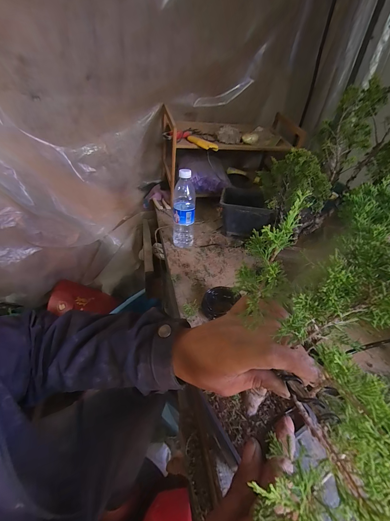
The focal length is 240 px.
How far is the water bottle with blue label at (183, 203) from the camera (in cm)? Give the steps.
Endpoints: (183, 168), (183, 248)
Physical size: about 22.1 cm
Apparent size = 248 - 168 = 80 px
Distance = focal length * physical size / apparent size = 240 * 22.1 / 80 = 66.3 cm
